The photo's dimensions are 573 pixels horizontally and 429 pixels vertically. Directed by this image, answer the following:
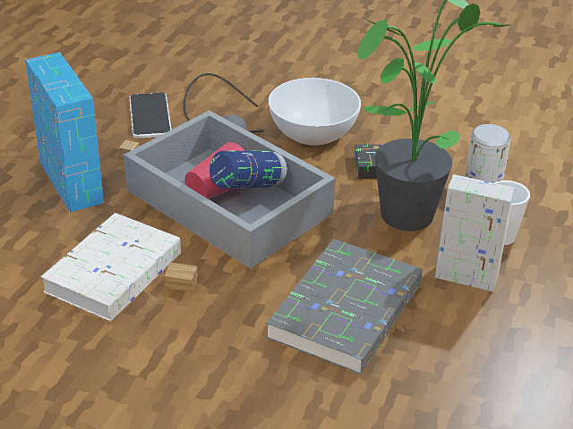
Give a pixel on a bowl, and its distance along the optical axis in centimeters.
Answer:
(314, 110), 202.5 centimeters

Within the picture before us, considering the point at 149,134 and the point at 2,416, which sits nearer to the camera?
the point at 2,416

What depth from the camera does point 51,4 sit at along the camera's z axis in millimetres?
2393

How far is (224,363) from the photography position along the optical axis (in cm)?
150.9

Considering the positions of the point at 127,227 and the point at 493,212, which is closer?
the point at 493,212

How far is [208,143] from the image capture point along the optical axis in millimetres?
1926

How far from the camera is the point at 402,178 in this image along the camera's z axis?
1.684 metres

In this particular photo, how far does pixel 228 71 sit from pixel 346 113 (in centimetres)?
30.6

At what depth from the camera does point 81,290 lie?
157.9 cm

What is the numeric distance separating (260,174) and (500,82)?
26.53 inches

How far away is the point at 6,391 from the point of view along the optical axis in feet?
4.781

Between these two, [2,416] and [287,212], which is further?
[287,212]

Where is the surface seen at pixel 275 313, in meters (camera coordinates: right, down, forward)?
(-0.016, 0.145, 1.551)

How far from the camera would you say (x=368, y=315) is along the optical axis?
1.552m

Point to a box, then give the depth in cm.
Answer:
(474,231), 159.0 cm

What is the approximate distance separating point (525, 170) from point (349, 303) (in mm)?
522

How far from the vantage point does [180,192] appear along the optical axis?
1.719 meters

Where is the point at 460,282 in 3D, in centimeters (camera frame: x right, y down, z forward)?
(27.2, 10.7, 165.5)

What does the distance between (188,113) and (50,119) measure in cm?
37.9
